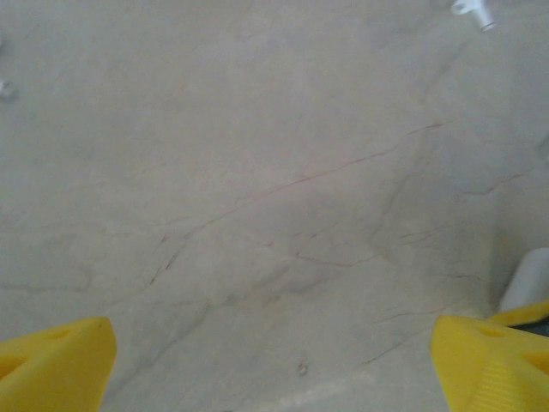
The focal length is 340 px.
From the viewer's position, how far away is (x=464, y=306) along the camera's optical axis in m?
0.193

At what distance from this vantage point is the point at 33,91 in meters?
0.143

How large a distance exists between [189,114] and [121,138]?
0.108 feet

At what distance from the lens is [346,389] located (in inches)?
6.52

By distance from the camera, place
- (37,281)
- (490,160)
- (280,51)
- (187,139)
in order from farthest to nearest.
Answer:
(490,160), (280,51), (187,139), (37,281)

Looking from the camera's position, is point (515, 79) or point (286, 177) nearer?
point (286, 177)

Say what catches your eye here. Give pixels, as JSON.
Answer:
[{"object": "white earbud", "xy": [475, 9]}]

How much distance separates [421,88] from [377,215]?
0.287 ft

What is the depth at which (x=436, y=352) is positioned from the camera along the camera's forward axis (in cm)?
9.3

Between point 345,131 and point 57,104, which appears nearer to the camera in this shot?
point 57,104

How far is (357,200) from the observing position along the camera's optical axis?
0.596 feet

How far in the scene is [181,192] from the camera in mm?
155

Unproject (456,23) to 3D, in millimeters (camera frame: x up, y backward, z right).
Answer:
(122, -222, 124)

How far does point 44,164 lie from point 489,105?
10.16 inches

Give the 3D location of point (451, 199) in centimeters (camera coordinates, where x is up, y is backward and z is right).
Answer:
(0.5, -20.1, 10.9)

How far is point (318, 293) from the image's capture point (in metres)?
0.168

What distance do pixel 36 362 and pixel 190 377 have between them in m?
0.090

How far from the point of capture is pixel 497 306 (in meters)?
0.200
